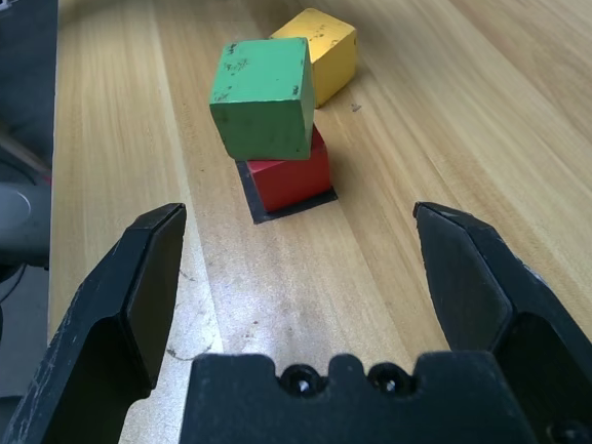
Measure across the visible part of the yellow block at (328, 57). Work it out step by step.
Actual size ≈ 5.4 cm
Edge pixels: (301, 13), (346, 84)
Size in the image = √((346 − 301)² + (84 − 13)²) = 84 px
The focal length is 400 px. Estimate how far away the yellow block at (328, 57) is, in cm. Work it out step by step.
Depth = focal length × actual size ÷ size in the image = 400 × 5.4 ÷ 84 = 25.7 cm
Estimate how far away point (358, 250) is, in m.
0.20
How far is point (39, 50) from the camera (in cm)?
186.8
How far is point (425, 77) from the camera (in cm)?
26.2
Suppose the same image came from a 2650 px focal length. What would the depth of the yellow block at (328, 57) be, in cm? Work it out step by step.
Depth = focal length × actual size ÷ size in the image = 2650 × 5.4 ÷ 84 = 170.4 cm
